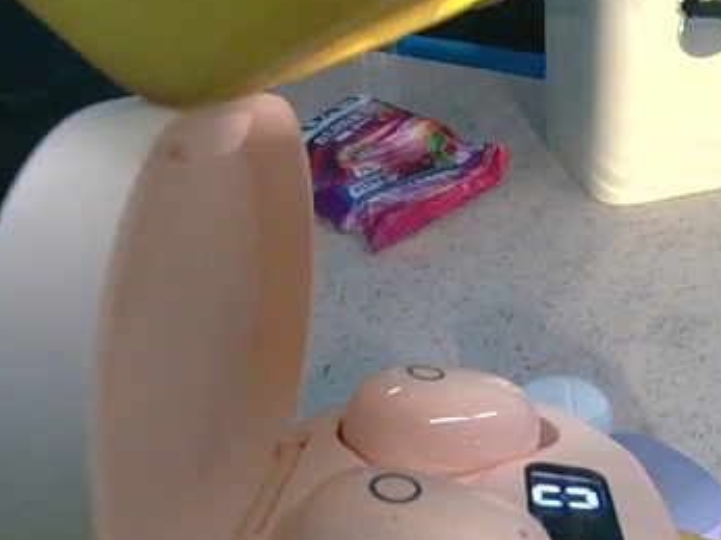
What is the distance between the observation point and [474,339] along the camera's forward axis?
0.425m

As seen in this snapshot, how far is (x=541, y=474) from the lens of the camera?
0.253 feet

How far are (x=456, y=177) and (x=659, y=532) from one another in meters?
0.467

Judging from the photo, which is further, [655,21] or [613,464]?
[655,21]

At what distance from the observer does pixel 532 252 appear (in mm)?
485

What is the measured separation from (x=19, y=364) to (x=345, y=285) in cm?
43.5

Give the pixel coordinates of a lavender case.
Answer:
(672, 487)

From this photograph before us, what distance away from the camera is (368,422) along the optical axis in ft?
0.274

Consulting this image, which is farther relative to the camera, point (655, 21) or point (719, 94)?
point (719, 94)

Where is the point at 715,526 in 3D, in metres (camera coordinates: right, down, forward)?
(0.136, 0.099, 0.295)

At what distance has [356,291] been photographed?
47.4 cm

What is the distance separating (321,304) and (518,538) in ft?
1.352

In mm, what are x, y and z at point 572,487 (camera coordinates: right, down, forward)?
(20, 21, 74)

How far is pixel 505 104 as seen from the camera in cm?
66.9

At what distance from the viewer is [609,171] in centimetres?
51.0

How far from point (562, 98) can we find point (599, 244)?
116mm

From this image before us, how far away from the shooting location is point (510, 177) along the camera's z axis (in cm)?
56.4

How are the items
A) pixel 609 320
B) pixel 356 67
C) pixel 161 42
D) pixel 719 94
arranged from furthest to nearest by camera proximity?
pixel 356 67 > pixel 719 94 > pixel 609 320 > pixel 161 42
